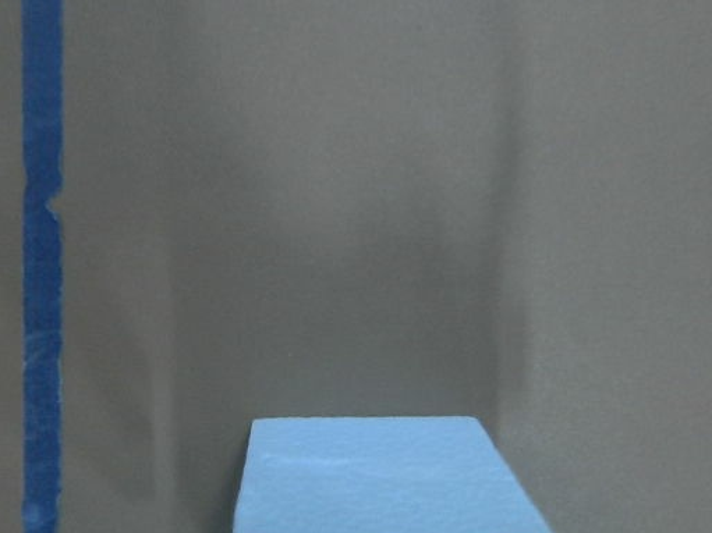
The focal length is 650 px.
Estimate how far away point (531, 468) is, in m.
0.18
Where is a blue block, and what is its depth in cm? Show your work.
Pixel: (328, 482)
Opposite edges: (243, 481), (517, 481)
Apparent size = 517 - 243 = 274 px
True size ≈ 5.9 cm
Distance from the camera = focal length * true size / apparent size = 650 * 5.9 / 274 = 14.0 cm
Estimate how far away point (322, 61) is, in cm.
16.7
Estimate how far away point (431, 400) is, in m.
0.17
